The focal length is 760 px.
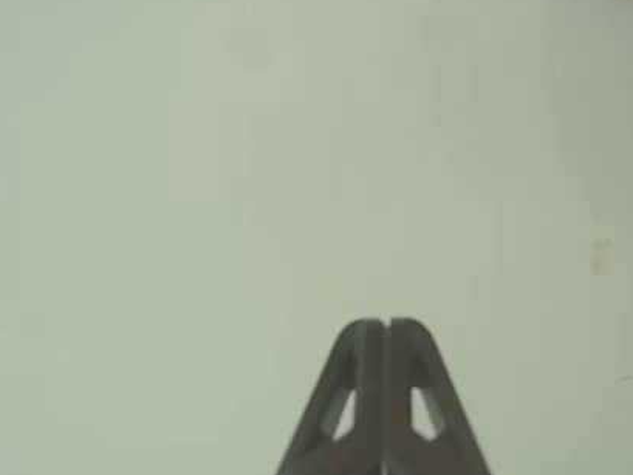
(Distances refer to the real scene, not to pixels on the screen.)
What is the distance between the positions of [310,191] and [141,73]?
144 millimetres

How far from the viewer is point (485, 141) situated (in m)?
0.597

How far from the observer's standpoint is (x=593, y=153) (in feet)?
1.986

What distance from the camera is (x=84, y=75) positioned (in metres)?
0.567

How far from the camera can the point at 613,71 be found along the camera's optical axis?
1.913ft

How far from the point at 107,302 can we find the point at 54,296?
0.039 metres

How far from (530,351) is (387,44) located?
0.296 meters

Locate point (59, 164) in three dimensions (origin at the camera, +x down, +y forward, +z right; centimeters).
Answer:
(-5.1, 58.9, -18.3)

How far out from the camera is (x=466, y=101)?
23.06 inches

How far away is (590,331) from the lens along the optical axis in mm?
665

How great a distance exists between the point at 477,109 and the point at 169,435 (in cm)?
38.2

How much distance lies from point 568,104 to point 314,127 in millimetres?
197

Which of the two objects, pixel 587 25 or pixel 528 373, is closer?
pixel 587 25

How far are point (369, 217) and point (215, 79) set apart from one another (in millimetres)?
153

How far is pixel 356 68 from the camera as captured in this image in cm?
57.4

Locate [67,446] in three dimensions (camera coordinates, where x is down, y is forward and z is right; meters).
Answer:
(0.181, 0.677, -0.214)

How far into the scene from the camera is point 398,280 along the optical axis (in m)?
0.637

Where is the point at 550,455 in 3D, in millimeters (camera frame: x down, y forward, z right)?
(212, 712, 228)

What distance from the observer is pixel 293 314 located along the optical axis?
64.2 centimetres
